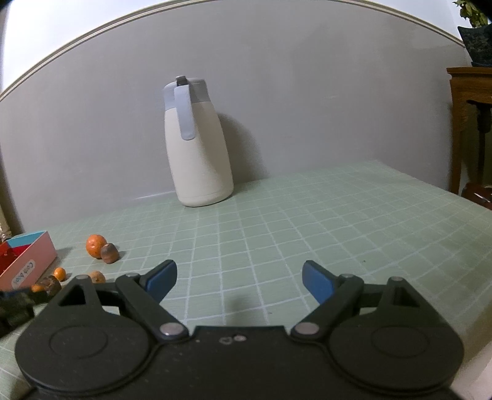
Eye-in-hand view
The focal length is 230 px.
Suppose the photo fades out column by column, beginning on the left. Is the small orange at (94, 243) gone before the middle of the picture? yes
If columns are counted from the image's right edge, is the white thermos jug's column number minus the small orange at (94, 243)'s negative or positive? negative
